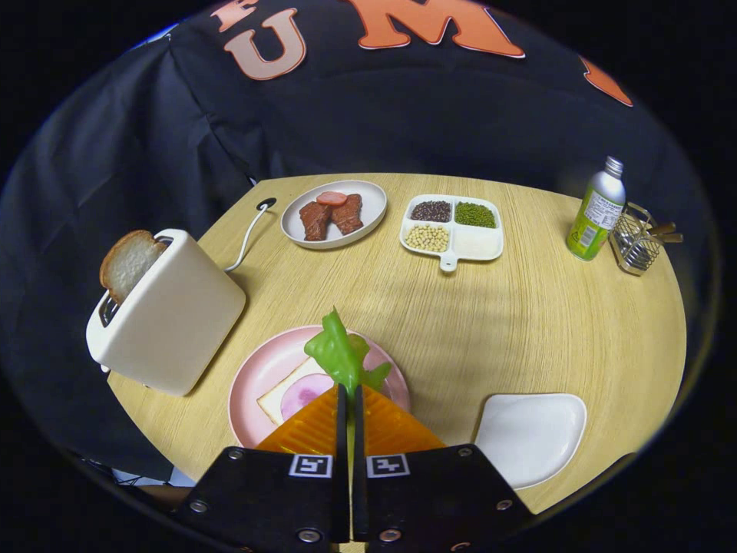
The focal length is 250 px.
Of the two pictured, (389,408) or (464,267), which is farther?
(464,267)

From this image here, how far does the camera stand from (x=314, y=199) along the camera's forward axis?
1.723 feet

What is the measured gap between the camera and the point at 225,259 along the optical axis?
473 mm

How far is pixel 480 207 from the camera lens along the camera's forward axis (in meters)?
0.41

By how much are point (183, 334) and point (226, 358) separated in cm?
8.4

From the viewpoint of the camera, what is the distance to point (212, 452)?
203 millimetres

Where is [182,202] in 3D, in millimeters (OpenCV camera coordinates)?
(-734, -353, 766)

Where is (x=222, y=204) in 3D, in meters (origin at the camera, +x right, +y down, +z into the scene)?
(-0.617, -0.361, 0.909)

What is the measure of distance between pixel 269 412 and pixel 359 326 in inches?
6.42

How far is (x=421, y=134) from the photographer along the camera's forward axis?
54.6cm

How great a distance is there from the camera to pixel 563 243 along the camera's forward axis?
33.3 centimetres

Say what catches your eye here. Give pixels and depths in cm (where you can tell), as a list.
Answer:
- leafy greens (338,352): 15.6 cm
- white tray (533,434): 16.9 cm
- green bottle (596,211)
- wire basket (636,240)
- pink plate (252,380): 25.9 cm
- white toaster (172,315): 22.8 cm

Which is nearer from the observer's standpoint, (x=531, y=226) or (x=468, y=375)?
(x=468, y=375)

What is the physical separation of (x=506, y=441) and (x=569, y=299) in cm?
22.7

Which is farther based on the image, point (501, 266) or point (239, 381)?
point (501, 266)

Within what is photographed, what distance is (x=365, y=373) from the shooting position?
14.7 cm

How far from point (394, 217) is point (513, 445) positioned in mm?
441

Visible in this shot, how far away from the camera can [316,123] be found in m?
0.65
